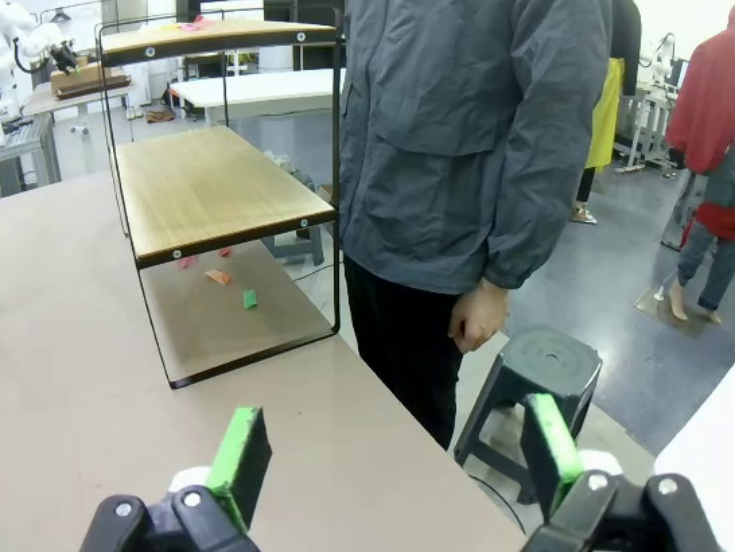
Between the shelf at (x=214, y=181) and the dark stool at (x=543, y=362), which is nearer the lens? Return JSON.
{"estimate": "shelf"}
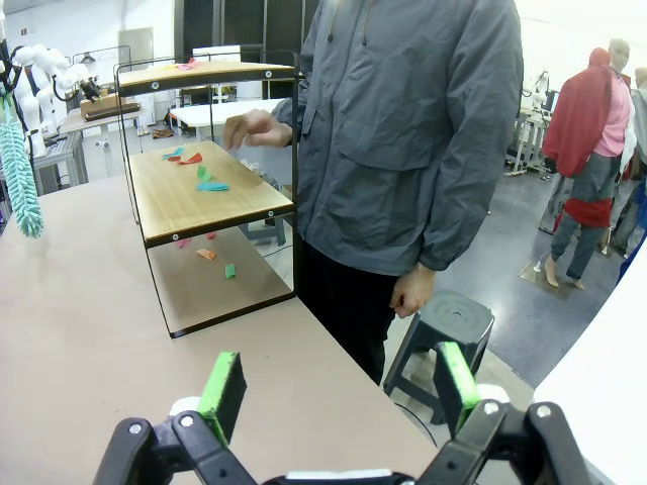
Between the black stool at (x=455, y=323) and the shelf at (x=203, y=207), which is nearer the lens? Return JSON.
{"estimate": "shelf"}
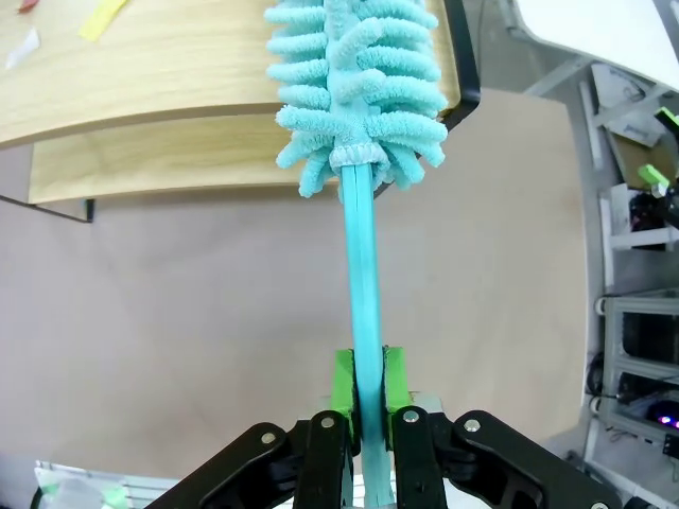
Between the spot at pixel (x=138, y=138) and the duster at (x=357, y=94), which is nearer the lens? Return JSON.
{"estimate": "duster at (x=357, y=94)"}
